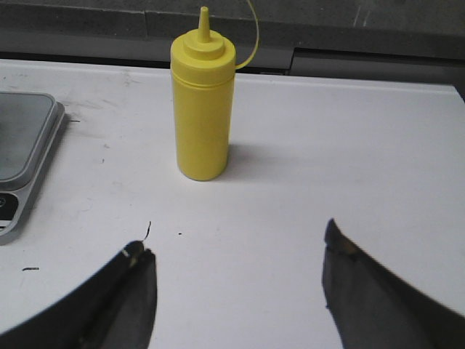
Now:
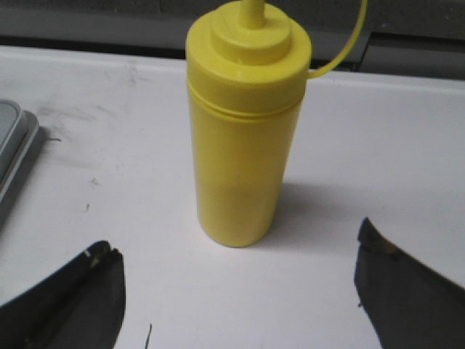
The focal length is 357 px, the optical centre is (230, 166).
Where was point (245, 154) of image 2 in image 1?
[204, 110]
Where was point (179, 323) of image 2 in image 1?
[168, 223]
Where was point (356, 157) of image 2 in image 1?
[283, 129]
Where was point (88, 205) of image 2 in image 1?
[103, 159]
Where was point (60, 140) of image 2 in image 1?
[79, 121]
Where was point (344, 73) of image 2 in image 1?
[278, 76]
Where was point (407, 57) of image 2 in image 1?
[319, 64]
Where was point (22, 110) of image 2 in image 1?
[55, 101]
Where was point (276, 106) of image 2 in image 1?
[218, 81]
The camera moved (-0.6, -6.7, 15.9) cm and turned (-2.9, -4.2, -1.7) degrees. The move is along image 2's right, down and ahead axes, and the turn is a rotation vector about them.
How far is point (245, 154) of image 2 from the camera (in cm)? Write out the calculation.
Same point in image 1: (204, 110)
Lens distortion: small
Corrected for the turn = (204, 110) rotated by (2.9, 4.2, 1.7) degrees = (232, 91)
Disparity in y = 91 - 154 = -63 px
Pixels from centre = 91 - 166 = -75 px
Depth = (focal length * move down - pixels from centre * move ahead) / disparity = (357 * (-6.7) - (-75) * 15.9) / (-63) = (-2391.9 - (-1192.5)) / (-63) = -1199.4 / (-63) = 19.0 cm
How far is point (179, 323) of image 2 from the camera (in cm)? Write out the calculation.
Same point in image 1: (168, 223)
Lens distortion: small
Corrected for the turn = (168, 223) rotated by (2.9, 4.2, 1.7) degrees = (194, 203)
Disparity in y = 203 - 323 = -120 px
Pixels from centre = 203 - 166 = 37 px
Depth = (focal length * move down - pixels from centre * move ahead) / disparity = (357 * (-6.7) - 37 * 15.9) / (-120) = (-2391.9 - 588.3) / (-120) = -2980.2 / (-120) = 24.8 cm
